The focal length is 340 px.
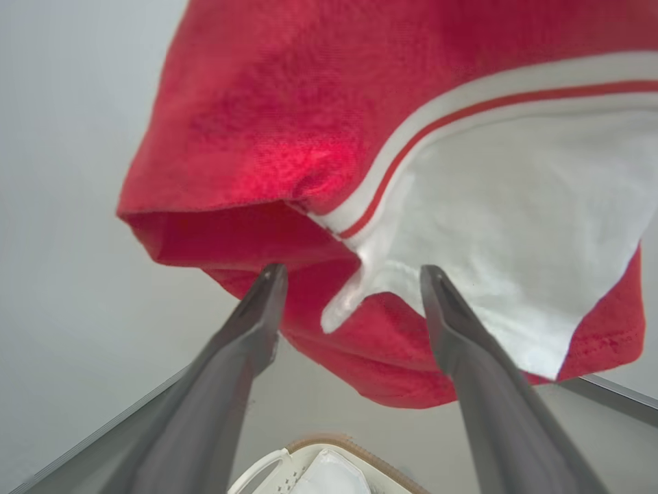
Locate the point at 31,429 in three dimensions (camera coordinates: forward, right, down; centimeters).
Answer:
(46.5, -41.9, 25.6)

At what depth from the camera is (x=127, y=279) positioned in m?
0.512

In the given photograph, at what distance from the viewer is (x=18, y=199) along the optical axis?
1.262ft

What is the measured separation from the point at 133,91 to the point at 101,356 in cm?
38.9

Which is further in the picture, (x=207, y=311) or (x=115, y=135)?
(x=207, y=311)

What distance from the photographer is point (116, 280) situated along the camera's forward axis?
50.0cm

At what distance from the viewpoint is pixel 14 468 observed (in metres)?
0.461

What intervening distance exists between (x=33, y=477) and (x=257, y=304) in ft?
2.177

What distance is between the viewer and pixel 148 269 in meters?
0.532

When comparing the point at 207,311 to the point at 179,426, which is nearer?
the point at 179,426

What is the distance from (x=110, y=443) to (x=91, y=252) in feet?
1.205

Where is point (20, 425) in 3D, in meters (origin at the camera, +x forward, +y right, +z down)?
(0.454, -0.424, 0.246)

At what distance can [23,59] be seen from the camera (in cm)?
35.0

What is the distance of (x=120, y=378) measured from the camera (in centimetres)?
55.0

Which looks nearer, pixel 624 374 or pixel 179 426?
pixel 179 426

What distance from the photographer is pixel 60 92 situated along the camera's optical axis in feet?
1.267

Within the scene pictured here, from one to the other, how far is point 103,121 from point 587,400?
0.931 meters
